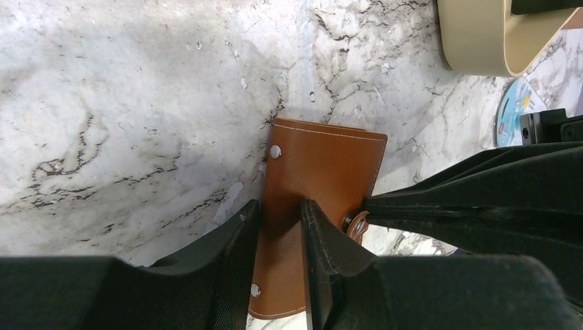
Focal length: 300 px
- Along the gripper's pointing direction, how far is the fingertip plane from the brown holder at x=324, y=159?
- 1.8 centimetres or so.
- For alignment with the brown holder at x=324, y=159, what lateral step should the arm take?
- Something like 2.3 centimetres right.
